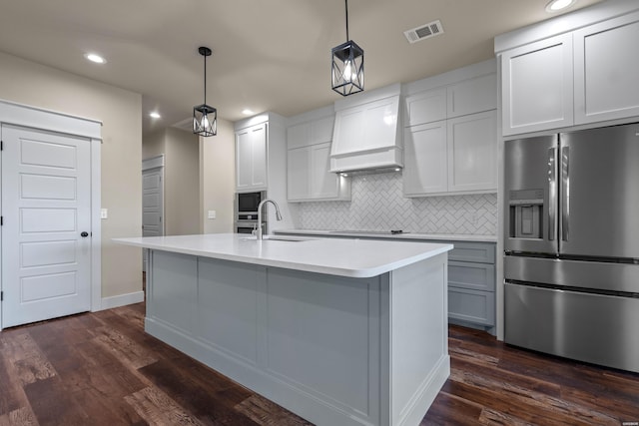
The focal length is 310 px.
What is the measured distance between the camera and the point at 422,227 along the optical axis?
3.84m

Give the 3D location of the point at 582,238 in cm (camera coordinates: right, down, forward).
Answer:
(195, 19, 231)

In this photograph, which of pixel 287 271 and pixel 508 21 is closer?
pixel 287 271

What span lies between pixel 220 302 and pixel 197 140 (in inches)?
184

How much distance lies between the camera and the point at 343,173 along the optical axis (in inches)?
168

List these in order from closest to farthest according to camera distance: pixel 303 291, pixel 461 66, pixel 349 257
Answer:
1. pixel 349 257
2. pixel 303 291
3. pixel 461 66

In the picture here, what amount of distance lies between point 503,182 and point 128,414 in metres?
3.14

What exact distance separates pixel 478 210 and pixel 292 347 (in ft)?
8.85

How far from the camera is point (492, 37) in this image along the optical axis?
276 cm

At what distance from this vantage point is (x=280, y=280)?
180 centimetres

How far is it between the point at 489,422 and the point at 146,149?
658cm

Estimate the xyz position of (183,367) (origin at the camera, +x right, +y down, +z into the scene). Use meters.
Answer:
(-0.99, 1.12, 2.25)

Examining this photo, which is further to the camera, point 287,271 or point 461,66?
point 461,66

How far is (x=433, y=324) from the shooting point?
6.32 feet

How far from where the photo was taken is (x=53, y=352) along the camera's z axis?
2514mm

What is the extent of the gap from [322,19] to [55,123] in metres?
3.00

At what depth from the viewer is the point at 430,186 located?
11.6 ft

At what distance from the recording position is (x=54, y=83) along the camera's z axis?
333cm

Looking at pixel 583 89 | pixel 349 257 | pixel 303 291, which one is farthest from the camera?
pixel 583 89

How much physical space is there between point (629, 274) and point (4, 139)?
17.7 feet

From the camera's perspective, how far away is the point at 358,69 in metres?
1.84

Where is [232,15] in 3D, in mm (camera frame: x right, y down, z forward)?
(-695, -1572, 2475)
